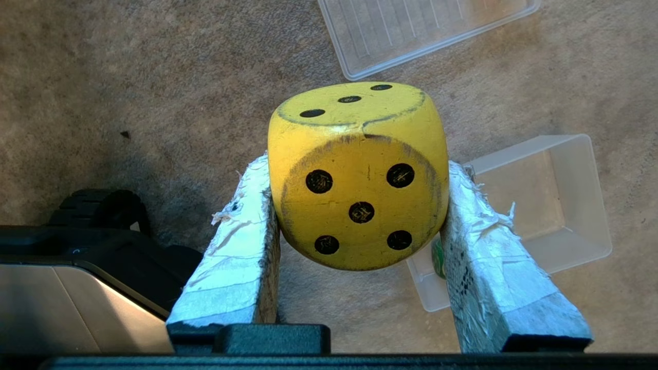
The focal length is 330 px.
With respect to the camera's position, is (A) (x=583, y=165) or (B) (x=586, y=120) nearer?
(A) (x=583, y=165)

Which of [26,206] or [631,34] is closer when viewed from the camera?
[631,34]

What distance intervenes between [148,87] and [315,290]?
0.405 m

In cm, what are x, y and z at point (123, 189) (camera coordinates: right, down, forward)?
(-32.5, 0.5, 51.8)

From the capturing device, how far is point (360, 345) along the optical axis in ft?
1.892

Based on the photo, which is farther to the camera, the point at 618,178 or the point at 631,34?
the point at 618,178

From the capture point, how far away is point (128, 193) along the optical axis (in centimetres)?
47.9

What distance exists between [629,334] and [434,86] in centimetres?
54.8

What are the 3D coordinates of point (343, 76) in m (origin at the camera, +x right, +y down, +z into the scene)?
(0.019, -0.155, 0.466)

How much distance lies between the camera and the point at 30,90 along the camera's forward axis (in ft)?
1.584

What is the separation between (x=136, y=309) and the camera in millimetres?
290

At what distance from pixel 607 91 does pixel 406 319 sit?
45.9cm

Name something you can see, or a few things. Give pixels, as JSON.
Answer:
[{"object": "clear box", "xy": [581, 200]}, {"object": "yellow die", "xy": [357, 175]}]

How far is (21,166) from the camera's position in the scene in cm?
51.2

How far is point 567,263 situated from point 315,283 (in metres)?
0.369

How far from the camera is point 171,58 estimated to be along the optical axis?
0.466m

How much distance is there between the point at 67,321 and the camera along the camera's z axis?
29.4 cm

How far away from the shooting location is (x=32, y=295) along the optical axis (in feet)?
0.941
